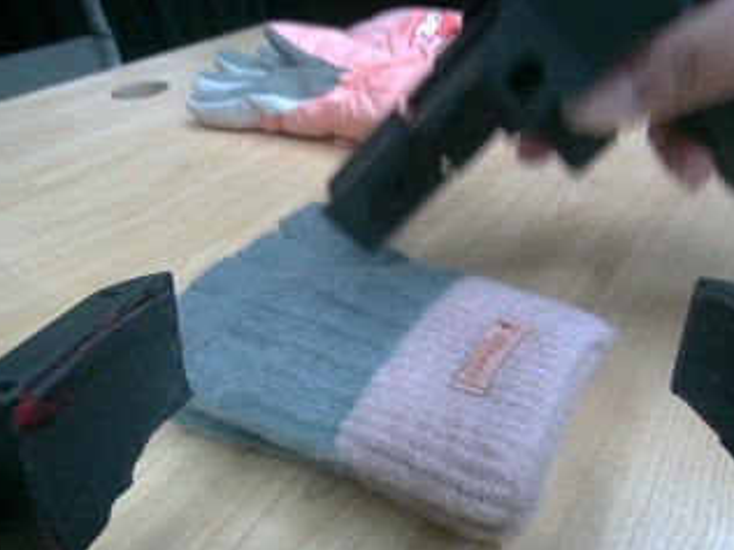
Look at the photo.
Give the 3D distance separating the spot at pixel (252, 312) and the spot at pixel (333, 370). Answer in a sentence.
The spot at pixel (252, 312) and the spot at pixel (333, 370) are 44 mm apart.
Give me the range from the camera to the spot at pixel (516, 52). Answer in a sentence.
Relative to the camera, the spot at pixel (516, 52) sits at a depth of 115 mm.
The spot at pixel (516, 52) to the spot at pixel (184, 131), how far? Answer in a sentence.
As the crow flies, the spot at pixel (516, 52) to the spot at pixel (184, 131) is 319 mm.
is the spot at pixel (180, 456) further away than 90 mm from cam
True or false?
true
How far off is the spot at pixel (180, 456) from the spot at pixel (414, 391)? Answer in a sentence.
From the spot at pixel (414, 391) to the spot at pixel (180, 456) it is 82 mm.
